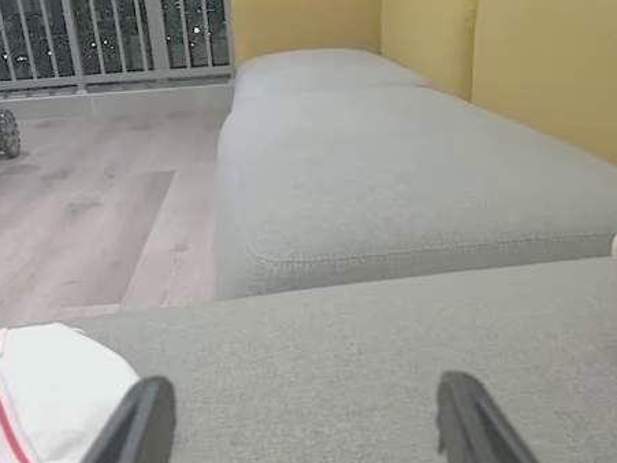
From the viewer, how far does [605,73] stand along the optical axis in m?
1.049

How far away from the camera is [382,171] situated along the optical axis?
0.867 metres

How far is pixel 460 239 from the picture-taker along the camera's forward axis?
2.351ft

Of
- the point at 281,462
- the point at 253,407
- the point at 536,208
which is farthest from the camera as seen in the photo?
the point at 536,208

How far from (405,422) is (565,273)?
0.752 ft

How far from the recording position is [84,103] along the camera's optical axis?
3613 mm

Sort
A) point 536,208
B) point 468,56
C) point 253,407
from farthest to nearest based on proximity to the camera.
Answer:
1. point 468,56
2. point 536,208
3. point 253,407

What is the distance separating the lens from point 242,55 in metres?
2.846

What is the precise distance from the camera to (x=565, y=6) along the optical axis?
3.881ft

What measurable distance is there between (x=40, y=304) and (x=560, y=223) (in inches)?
43.38

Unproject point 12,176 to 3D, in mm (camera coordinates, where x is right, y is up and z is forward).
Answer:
(-1104, 206, 2501)

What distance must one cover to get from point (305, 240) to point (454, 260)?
159 mm

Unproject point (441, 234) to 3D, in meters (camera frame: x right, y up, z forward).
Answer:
(0.140, -0.004, 0.721)

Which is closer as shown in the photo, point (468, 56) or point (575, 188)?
point (575, 188)

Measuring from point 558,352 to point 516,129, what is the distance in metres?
0.771

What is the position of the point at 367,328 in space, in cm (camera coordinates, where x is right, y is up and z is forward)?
(3.8, -6.4, 44.3)

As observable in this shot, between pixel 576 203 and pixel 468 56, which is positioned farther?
pixel 468 56

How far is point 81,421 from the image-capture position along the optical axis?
322mm

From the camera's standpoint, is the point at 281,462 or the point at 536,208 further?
the point at 536,208

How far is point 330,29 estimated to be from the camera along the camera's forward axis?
2.746 meters

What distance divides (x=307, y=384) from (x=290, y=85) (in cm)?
144.6

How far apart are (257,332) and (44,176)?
88.11 inches

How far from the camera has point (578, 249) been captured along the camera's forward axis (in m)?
0.725
